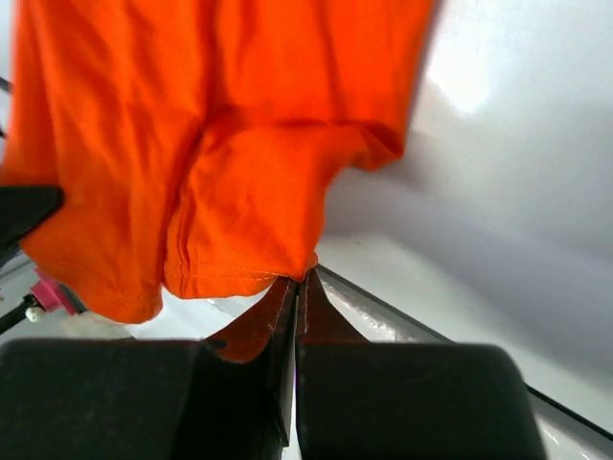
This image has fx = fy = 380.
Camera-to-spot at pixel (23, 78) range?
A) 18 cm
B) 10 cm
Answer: A
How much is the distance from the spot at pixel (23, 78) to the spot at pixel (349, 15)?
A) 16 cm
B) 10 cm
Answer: A
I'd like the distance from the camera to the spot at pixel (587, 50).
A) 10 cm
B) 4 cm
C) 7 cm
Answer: A
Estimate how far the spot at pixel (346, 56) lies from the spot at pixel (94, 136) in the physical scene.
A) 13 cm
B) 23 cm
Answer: A
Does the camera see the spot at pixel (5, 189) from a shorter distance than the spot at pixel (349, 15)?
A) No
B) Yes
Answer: A
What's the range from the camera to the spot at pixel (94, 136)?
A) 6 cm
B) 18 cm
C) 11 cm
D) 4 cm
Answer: B
